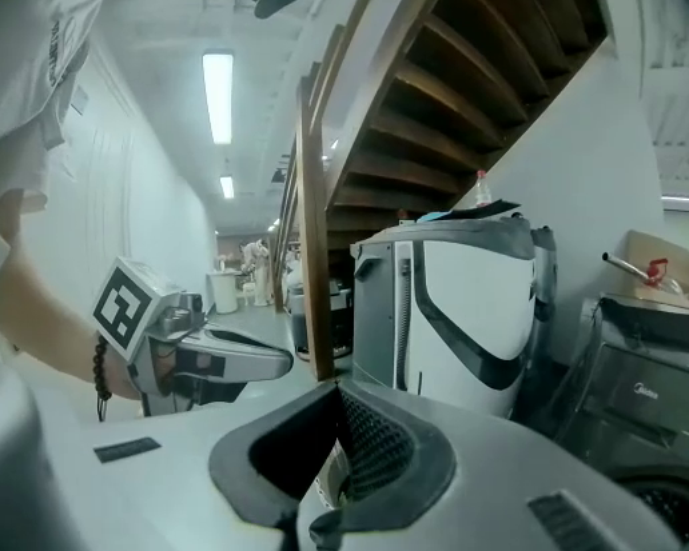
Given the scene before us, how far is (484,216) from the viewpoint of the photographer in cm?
55.7

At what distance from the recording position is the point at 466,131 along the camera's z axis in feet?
3.535

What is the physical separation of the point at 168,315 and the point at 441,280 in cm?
59.0

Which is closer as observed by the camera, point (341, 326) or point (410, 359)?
point (410, 359)

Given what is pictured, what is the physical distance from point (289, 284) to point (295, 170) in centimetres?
104.2

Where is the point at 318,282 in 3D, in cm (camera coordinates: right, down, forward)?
(-18.4, 4.7, 141.9)

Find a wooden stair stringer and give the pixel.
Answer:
(386, 75)

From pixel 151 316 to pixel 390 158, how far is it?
1425 millimetres

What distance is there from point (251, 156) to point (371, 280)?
2948 millimetres

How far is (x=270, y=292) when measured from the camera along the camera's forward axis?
11.817 ft

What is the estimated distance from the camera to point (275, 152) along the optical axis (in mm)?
2607

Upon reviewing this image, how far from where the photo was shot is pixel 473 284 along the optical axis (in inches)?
19.20

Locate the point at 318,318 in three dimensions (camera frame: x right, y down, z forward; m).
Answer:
(-0.190, 0.313, 1.452)

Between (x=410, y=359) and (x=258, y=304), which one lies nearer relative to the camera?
(x=410, y=359)

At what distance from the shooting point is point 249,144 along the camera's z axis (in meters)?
2.275

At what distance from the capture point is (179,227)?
2073 mm

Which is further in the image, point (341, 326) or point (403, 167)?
point (341, 326)

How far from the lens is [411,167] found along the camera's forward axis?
1302 millimetres
